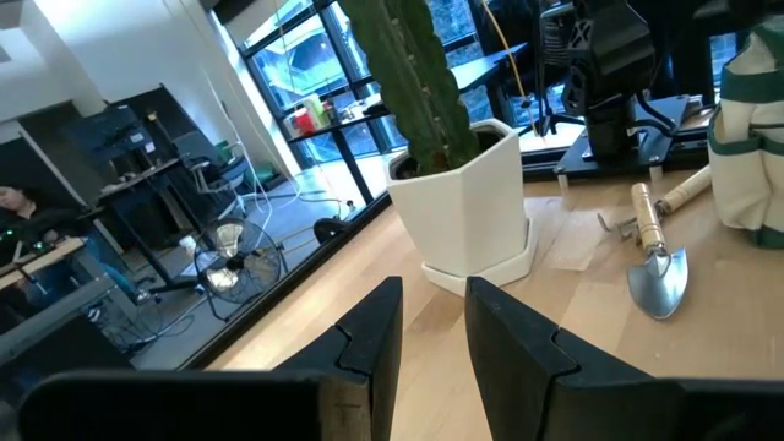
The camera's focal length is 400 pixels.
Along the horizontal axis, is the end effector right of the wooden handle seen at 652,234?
no
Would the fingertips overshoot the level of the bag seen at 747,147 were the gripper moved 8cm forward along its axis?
no
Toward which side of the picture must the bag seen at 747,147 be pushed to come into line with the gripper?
left
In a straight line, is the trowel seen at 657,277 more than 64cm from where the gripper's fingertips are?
no
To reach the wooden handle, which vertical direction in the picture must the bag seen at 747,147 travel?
down
